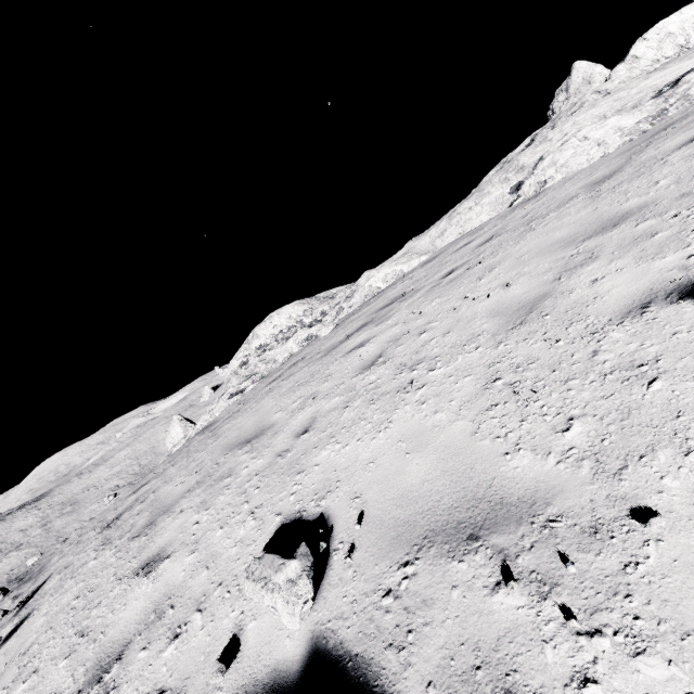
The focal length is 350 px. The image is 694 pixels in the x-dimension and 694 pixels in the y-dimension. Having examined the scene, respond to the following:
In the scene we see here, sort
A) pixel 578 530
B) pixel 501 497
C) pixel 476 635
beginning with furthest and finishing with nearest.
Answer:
pixel 501 497, pixel 578 530, pixel 476 635

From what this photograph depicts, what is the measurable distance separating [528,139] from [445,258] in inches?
566

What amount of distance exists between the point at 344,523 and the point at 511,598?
4.58 ft

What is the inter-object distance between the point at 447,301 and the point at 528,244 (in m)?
1.53

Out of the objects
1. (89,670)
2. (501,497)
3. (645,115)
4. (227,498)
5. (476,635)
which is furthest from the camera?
(645,115)

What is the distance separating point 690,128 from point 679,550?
712 cm

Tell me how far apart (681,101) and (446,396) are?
862 centimetres

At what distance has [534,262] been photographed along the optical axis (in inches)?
186

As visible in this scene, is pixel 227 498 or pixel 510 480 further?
pixel 227 498

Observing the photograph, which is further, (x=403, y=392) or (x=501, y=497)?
(x=403, y=392)

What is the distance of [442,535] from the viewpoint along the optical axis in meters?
2.24

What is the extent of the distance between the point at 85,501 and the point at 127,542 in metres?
61.7

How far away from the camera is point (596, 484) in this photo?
195 centimetres

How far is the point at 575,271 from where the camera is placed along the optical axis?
392 centimetres

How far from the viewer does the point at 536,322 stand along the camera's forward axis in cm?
356

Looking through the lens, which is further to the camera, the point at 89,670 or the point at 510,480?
the point at 89,670

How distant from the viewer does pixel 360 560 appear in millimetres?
2451

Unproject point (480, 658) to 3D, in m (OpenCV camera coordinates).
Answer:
(0.63, 1.46, 1.62)

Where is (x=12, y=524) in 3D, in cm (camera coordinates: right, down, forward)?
(-5420, 2872, 5622)

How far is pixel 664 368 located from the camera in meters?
2.29

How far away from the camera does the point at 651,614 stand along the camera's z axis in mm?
1422

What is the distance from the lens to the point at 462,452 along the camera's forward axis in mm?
2727

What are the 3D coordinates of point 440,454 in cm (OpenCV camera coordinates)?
(77, 88, 285)
